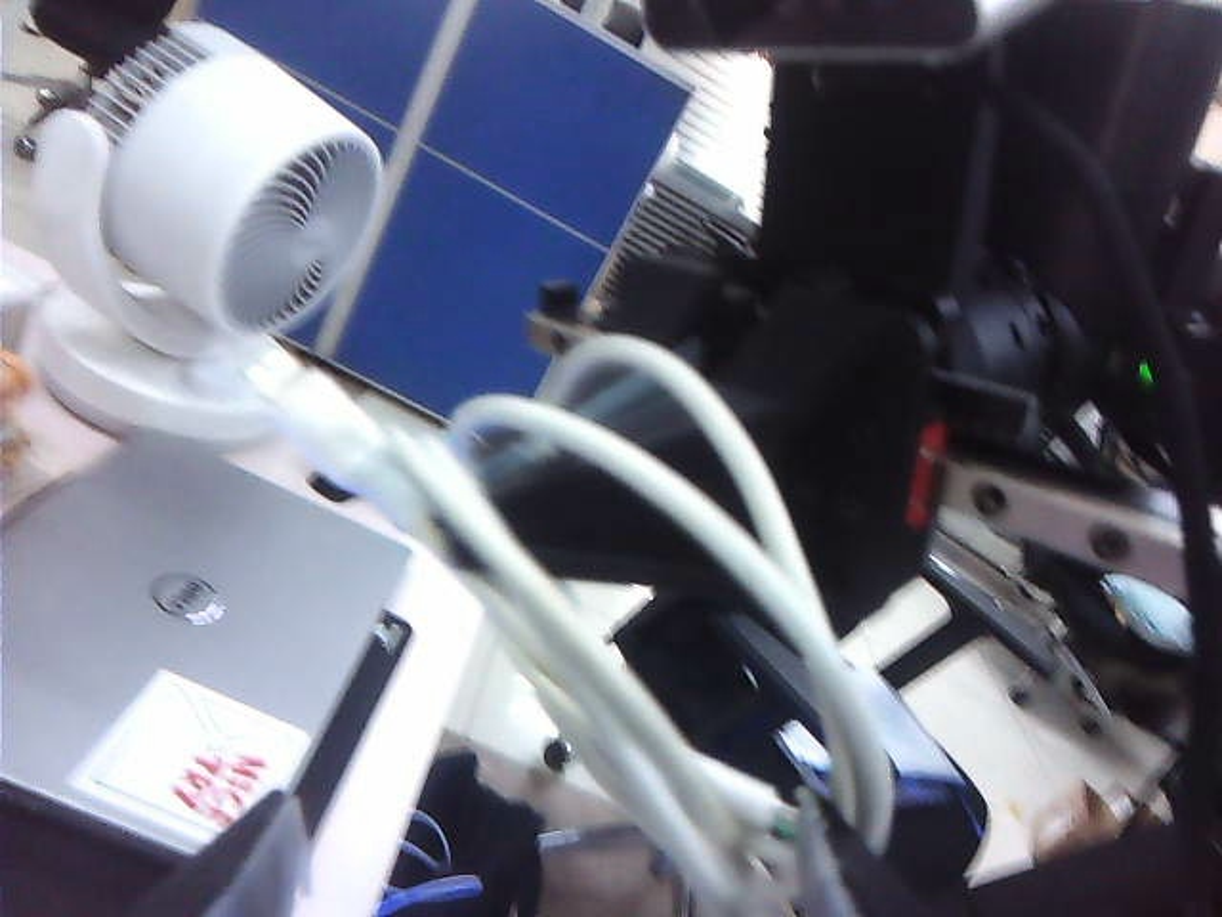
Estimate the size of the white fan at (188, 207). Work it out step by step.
True span ≈ 31.4 cm
Edge pixels: (85, 417), (263, 58)
Apparent span = √((263 - 85)² + (417 - 58)²) = 401 px
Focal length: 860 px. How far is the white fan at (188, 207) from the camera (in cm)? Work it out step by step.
Distance = focal length · true span / apparent span = 860 · 31.4 / 401 = 67.3 cm
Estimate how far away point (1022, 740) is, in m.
3.103
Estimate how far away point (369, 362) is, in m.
2.714
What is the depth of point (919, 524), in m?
0.153
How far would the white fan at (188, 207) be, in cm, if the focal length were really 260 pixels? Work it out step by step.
Distance = focal length · true span / apparent span = 260 · 31.4 / 401 = 20.4 cm
